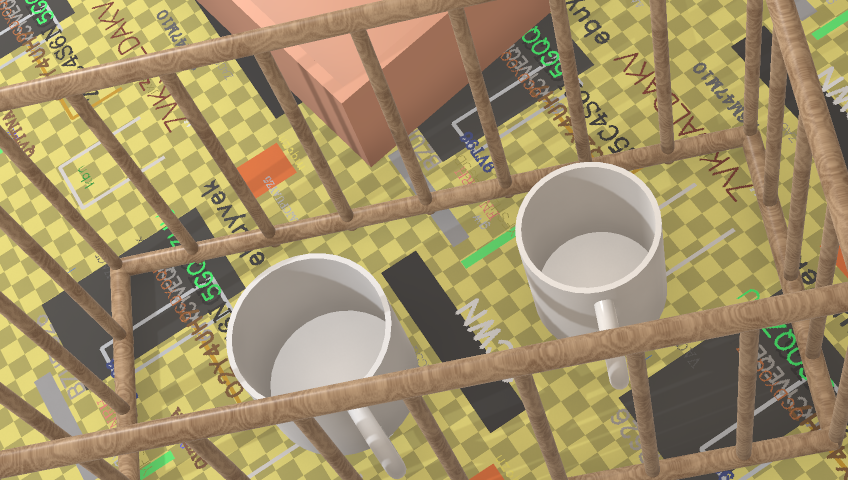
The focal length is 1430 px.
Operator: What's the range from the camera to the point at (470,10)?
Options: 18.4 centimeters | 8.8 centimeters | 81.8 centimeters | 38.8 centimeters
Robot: 81.8 centimeters
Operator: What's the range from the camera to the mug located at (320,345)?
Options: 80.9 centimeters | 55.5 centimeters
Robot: 80.9 centimeters
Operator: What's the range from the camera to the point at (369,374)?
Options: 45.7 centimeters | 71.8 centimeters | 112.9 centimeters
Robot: 71.8 centimeters
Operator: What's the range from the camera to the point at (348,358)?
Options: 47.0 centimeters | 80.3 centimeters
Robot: 80.3 centimeters
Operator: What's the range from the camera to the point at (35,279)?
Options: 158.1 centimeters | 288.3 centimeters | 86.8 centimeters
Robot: 86.8 centimeters
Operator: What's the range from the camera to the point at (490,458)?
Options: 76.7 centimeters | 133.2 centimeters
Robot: 76.7 centimeters
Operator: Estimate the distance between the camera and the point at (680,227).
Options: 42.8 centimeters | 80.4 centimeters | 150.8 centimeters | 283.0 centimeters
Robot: 80.4 centimeters
